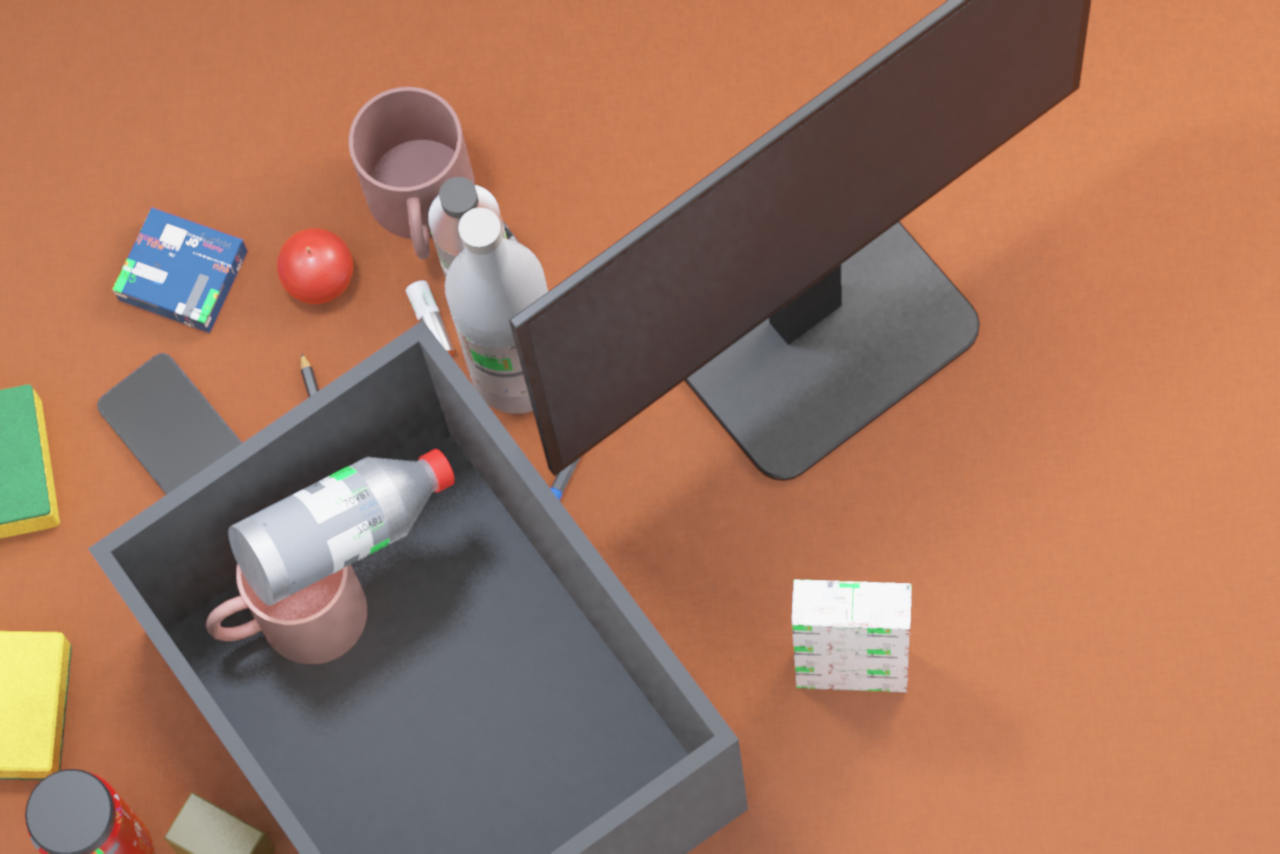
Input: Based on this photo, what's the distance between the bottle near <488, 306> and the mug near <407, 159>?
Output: Roughly 0.31 m in a straight line.
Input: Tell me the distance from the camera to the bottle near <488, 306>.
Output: I'd estimate 2.66 m.
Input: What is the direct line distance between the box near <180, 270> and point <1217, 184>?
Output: That's roughly 0.85 m.
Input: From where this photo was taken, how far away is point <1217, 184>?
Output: Its depth is about 2.88 m.
